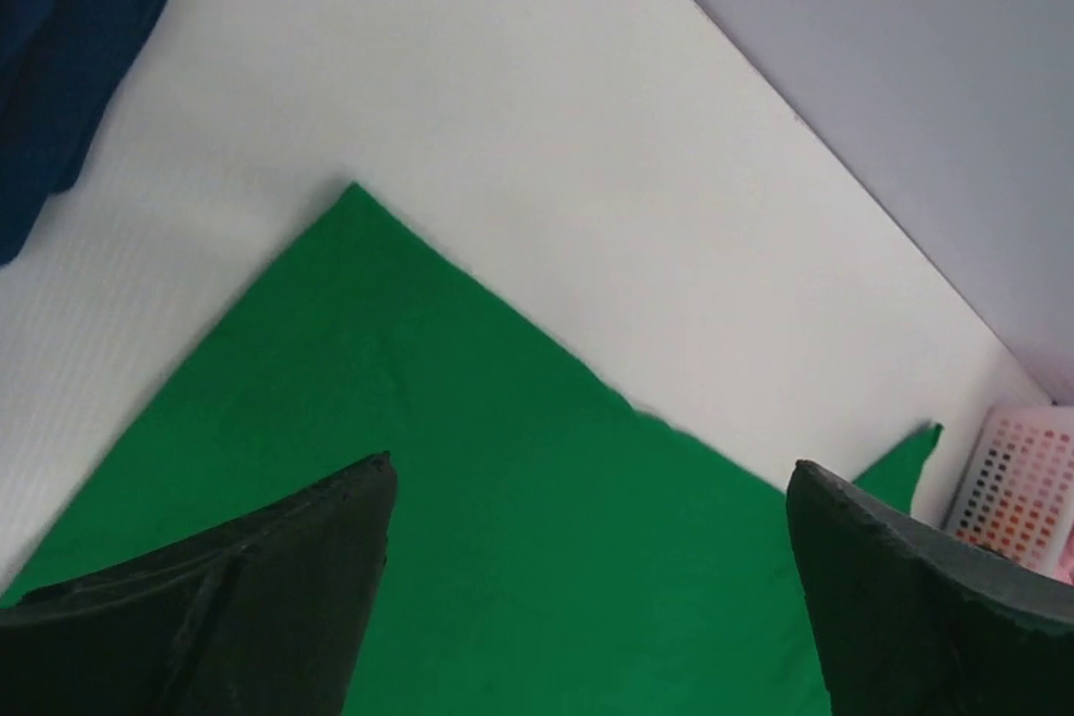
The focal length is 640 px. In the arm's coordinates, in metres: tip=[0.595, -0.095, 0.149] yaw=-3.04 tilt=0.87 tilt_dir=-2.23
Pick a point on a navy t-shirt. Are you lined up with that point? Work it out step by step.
Navy t-shirt: pixel (44, 90)
Going straight down, the gripper lands at: (401, 365)
Error right in the image ≈ -0.085 m
Error up in the image ≈ 0.085 m
Image right, in the arm's axes = (cos(yaw), sin(yaw)) = (cos(-3.04), sin(-3.04)) = (-0.995, -0.101)
Image up, in the arm's axes = (-sin(yaw), cos(yaw)) = (0.101, -0.995)
Move = error right · image right + error up · image up = -0.085 · (-0.995, -0.101) + 0.085 · (0.101, -0.995) = (0.093, -0.076) m
Target = tip + move = (0.595, -0.095) + (0.093, -0.076) = (0.688, -0.171) m
Length of the move = √(0.093² + (-0.076)²) = 0.120 m
Lined up (within 0.02 m)? 0.120 ≥ 0.02, so no
